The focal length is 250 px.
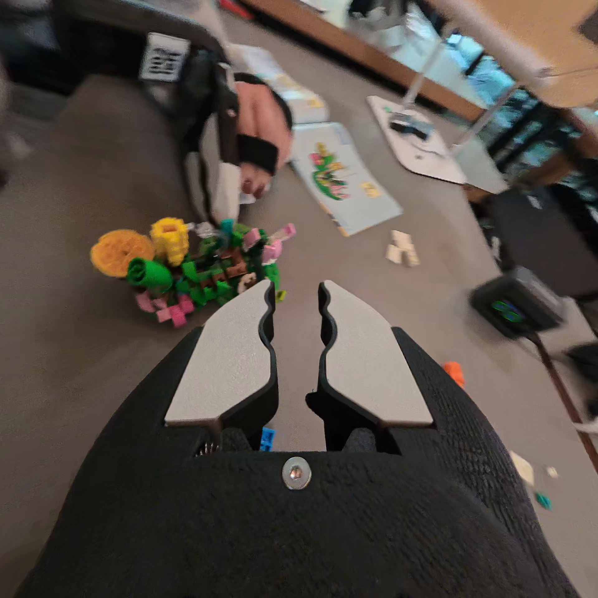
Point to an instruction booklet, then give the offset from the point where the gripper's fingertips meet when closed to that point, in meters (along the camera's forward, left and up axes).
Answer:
(343, 175), offset (0.213, -0.064, 0.168)

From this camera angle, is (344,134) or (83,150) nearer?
(83,150)

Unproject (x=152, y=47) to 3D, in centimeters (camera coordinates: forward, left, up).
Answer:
(18.5, 10.8, 18.6)

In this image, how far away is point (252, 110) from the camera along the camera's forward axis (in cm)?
21.3

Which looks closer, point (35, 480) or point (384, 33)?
point (35, 480)

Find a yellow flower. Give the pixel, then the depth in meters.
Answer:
(170, 239), 0.144 meters

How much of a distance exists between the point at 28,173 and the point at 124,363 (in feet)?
0.579

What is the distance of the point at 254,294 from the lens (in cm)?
11.3

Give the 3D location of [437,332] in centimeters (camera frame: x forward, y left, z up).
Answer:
(28.6, -15.8, -3.8)

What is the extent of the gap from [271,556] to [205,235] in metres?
0.201

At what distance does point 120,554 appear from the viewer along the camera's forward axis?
4.0 cm

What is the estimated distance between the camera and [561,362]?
0.345 meters

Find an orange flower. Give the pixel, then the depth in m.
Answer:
(120, 252), 0.145 m

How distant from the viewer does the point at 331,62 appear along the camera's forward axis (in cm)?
53.0

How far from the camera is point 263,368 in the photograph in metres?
0.077

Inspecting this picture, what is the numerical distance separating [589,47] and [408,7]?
430 millimetres

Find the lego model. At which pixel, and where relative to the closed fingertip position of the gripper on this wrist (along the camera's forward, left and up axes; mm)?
(210, 265), offset (43, 66, 17)

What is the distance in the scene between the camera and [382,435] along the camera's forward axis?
6.3 cm

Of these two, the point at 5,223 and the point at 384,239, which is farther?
the point at 384,239

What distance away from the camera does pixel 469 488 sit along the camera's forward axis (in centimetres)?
5.1

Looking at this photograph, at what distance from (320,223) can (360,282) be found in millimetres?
85
